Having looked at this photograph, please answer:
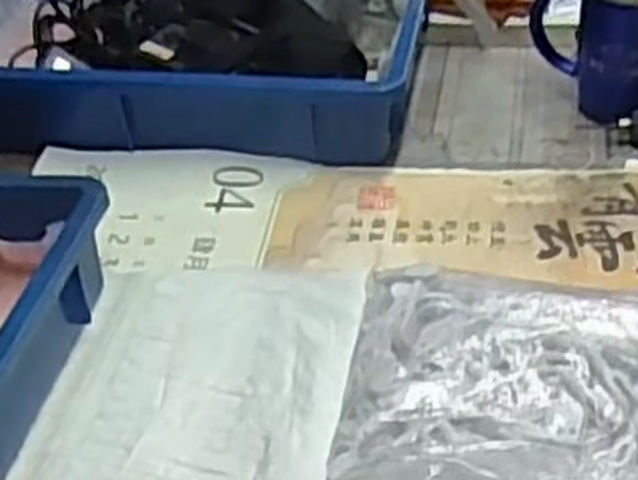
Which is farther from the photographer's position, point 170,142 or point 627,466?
point 170,142

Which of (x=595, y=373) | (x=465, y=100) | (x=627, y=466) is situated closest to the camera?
(x=627, y=466)

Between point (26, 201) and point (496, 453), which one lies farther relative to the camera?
point (26, 201)

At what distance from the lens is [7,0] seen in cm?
104.2

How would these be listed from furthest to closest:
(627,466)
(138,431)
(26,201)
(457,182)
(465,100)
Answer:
1. (465,100)
2. (457,182)
3. (26,201)
4. (138,431)
5. (627,466)

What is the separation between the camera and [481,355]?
0.53 metres

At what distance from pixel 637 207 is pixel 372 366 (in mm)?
279

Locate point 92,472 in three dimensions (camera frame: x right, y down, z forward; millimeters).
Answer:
(-125, 128, 555)

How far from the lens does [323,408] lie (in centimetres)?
56.3

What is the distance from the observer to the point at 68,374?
62.9 centimetres

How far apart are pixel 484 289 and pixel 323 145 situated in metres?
0.25

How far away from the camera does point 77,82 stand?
81.4 cm

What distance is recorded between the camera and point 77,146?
0.84 meters

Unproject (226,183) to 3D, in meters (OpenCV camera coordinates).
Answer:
(-0.071, -0.042, 0.790)

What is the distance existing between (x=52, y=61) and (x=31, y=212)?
0.21m

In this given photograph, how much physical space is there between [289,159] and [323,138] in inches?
1.40

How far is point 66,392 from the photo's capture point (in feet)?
2.02

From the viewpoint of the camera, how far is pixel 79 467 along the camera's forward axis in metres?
0.56

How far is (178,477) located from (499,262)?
27.1 cm

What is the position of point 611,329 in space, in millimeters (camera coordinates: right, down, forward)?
(156, 48, 533)

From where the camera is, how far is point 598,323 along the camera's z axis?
0.54 metres

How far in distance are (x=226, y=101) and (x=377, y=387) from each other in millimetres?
337

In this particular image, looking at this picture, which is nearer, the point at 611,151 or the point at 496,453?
the point at 496,453
